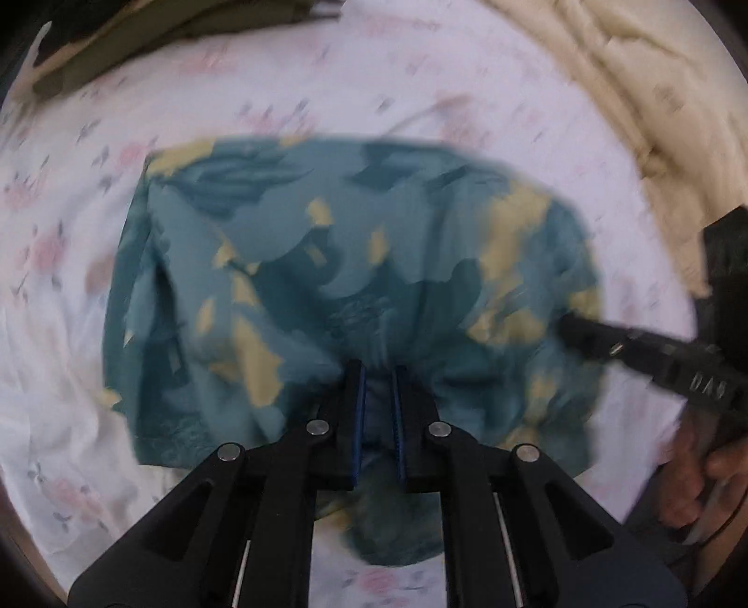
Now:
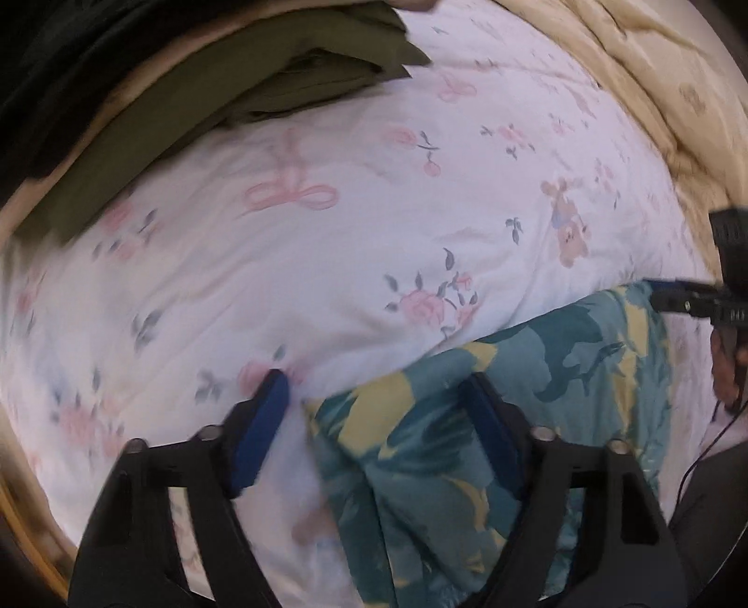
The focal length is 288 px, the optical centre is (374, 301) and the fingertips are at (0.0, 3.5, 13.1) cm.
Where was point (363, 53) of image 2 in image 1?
out of view
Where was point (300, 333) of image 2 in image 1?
[170, 127]
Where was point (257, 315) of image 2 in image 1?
[151, 119]
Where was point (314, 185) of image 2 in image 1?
[224, 63]
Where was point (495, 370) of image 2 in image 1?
[294, 159]
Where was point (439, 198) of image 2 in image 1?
[314, 75]
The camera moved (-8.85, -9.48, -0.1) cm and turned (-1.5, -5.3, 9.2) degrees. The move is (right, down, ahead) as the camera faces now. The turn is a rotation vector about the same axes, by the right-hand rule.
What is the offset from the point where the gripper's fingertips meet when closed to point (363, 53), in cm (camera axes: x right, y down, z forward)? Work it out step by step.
Same point in image 1: out of view, so can't triangulate
Estimated depth: about 12.2 cm
Right of the camera: about -0.6 cm
Down from the camera: about -14.5 cm
From the fingertips = (right, down, depth) - fingertips = (-0.6, -14.5, 12.2) - (0.0, 3.5, 13.1) = (-0.6, -18.0, -0.9) cm
Between the fingers? no
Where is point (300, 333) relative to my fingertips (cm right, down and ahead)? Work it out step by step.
Same point in image 1: (170, 127)
Lens distortion: too large to triangulate
Estimated depth: about 12.0 cm
Right of the camera = (x - centre x) * depth / focal length = (300 - 374) * 12.0 / 288 = -3.1 cm
Down from the camera = (y - centre y) * depth / focal length = (333 - 301) * 12.0 / 288 = 1.3 cm
From the fingertips = (right, down, depth) - fingertips = (-3.1, 1.3, 12.0) - (0.0, 3.5, 13.1) = (-3.1, -2.2, -1.1) cm
Between the fingers? no
